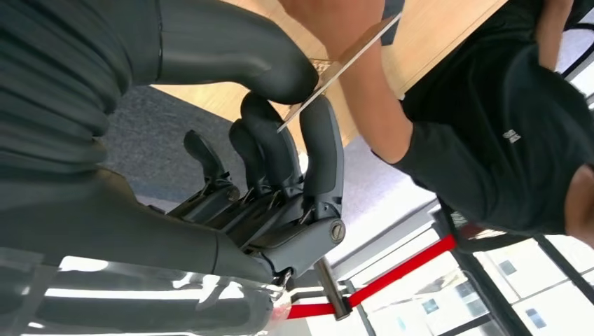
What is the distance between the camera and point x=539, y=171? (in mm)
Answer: 526 mm
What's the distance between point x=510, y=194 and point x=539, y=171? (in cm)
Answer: 6.4 cm
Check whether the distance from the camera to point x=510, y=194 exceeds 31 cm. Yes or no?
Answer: Yes
